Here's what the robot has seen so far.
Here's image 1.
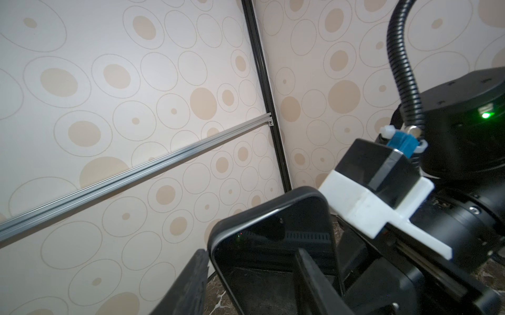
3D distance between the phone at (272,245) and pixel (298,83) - 72.0cm.
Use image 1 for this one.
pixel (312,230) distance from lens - 10.6cm.
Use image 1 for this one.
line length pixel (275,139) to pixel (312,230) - 77.7cm.
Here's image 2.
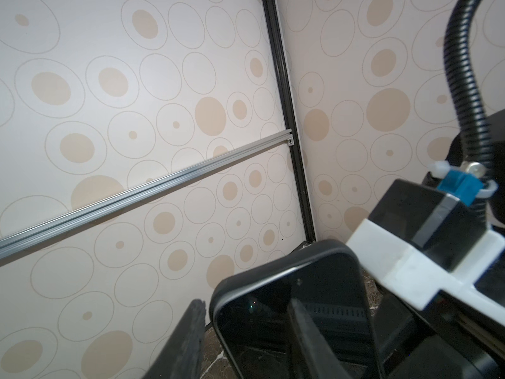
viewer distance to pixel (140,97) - 50.8cm.
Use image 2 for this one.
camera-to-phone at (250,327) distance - 9.7cm.
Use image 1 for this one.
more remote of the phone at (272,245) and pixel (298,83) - Pixel (298,83).
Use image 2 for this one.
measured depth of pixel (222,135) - 66.0cm.
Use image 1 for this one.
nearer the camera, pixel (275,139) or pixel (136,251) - Pixel (136,251).
